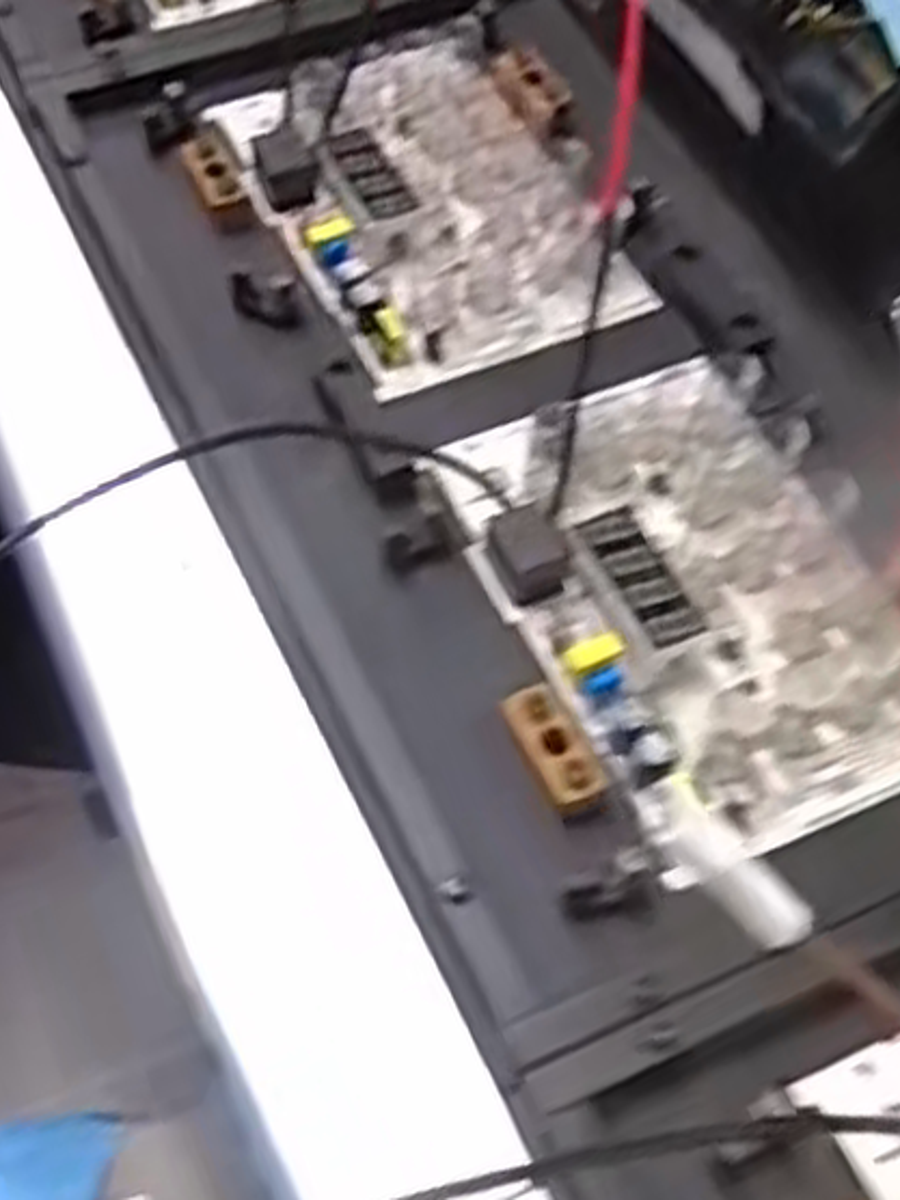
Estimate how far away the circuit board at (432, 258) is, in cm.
44.0
